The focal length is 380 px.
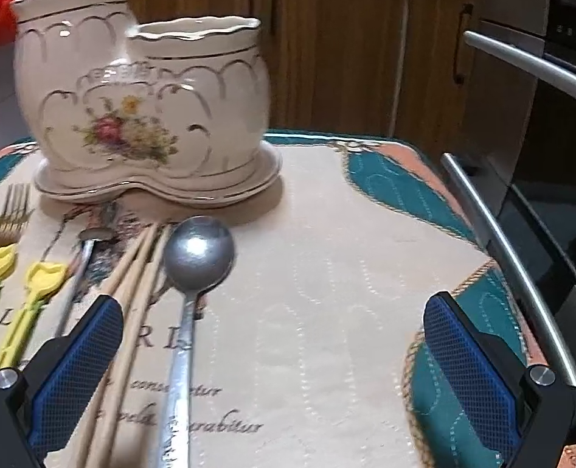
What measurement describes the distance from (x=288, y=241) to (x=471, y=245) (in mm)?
116

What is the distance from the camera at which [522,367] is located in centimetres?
7.5

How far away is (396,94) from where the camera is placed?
40.84 inches

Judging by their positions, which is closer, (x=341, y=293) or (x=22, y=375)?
(x=22, y=375)

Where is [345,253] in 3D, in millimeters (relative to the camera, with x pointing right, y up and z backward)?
(32, -11, -211)

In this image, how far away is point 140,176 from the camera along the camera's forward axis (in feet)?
0.77

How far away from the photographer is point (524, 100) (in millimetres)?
391

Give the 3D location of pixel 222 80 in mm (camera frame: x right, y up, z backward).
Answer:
(-34, 81, -185)

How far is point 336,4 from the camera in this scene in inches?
34.90

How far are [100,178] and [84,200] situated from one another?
0.084 ft

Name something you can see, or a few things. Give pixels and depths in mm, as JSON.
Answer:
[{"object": "small spoon", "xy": [83, 260], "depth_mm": 196}, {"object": "large silver spoon", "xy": [183, 344], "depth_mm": 158}, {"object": "cream two-compartment ceramic utensil holder", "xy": [142, 100], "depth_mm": 186}]

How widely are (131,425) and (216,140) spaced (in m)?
0.15

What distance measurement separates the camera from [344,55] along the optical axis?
0.98 metres

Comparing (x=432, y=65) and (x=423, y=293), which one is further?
(x=432, y=65)

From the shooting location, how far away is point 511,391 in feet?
0.22

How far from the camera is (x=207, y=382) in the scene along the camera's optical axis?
143 millimetres

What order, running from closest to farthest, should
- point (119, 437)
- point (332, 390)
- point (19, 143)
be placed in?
point (119, 437), point (332, 390), point (19, 143)

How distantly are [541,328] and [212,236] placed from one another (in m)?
0.33
